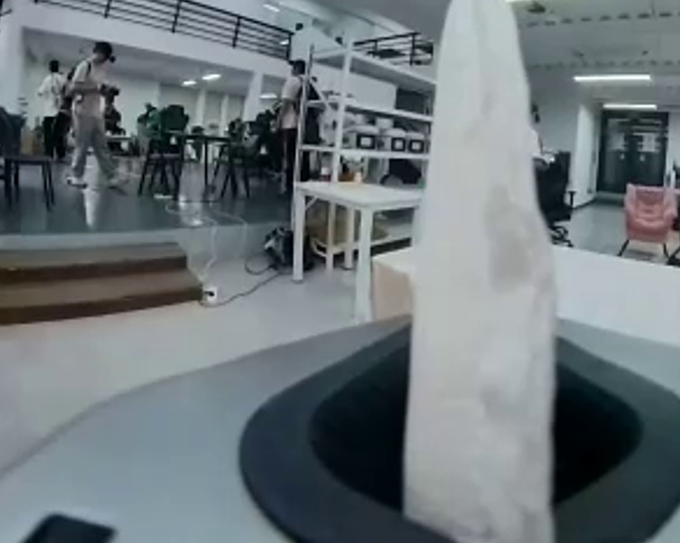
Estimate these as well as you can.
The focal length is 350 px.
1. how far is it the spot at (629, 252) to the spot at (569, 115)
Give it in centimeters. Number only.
220.2
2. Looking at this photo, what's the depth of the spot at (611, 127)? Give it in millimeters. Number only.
3953
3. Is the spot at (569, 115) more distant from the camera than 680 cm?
No.
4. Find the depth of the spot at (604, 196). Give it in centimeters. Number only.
444.6
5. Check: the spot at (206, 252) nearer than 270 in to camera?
Yes.
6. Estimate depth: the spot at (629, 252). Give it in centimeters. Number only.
330.8
